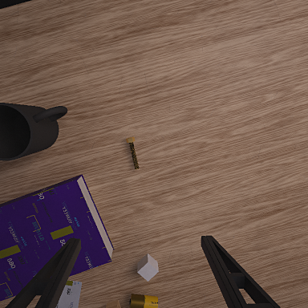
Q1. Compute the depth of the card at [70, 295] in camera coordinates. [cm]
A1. The camera is 42.4 centimetres from the card at [70, 295].

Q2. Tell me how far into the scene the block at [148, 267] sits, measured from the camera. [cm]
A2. The block at [148, 267] sits about 39.4 centimetres away.

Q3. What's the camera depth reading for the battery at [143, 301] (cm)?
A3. About 41.1 centimetres.

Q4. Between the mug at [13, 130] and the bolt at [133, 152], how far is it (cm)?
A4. They're about 19.8 centimetres apart.

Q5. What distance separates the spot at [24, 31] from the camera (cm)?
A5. It's 34.8 centimetres away.

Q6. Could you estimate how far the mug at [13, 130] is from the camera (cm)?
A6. That's 36.6 centimetres.

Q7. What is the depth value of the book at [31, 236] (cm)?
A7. 36.5 centimetres or so.

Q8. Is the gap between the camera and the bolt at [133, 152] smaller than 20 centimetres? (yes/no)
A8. no

